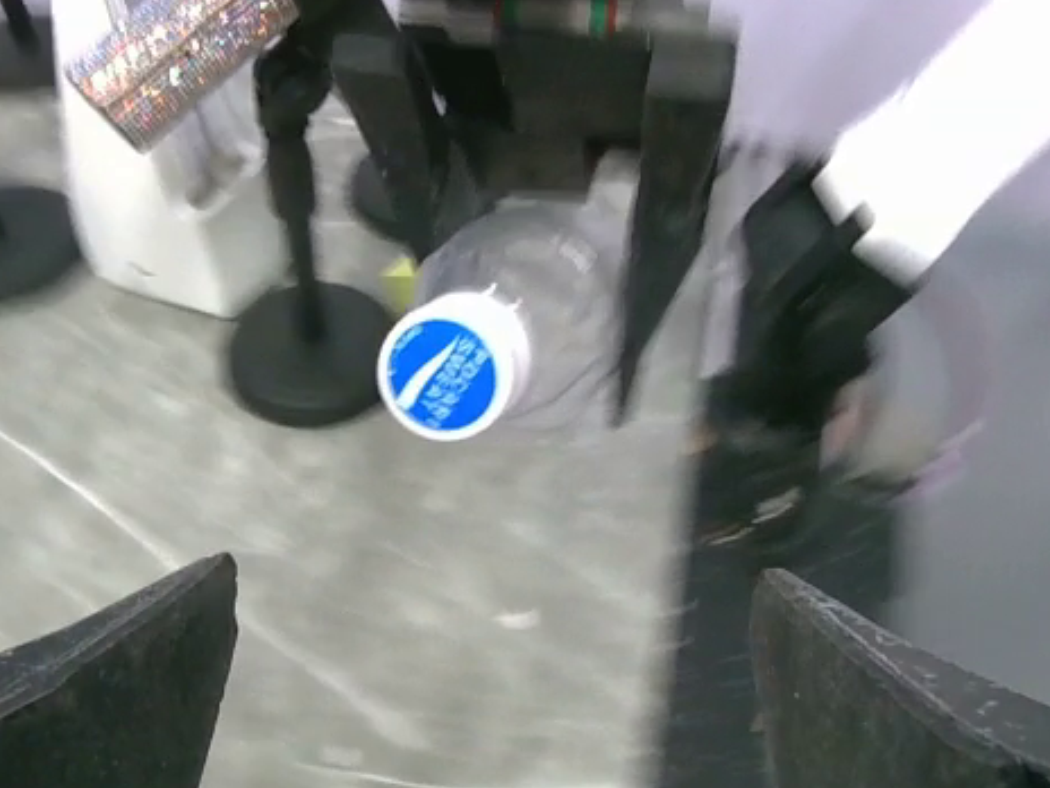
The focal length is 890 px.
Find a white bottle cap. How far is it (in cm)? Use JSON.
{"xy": [453, 363], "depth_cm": 18.4}
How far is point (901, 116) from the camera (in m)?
0.391
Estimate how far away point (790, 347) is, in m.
0.460
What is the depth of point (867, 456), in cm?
51.5
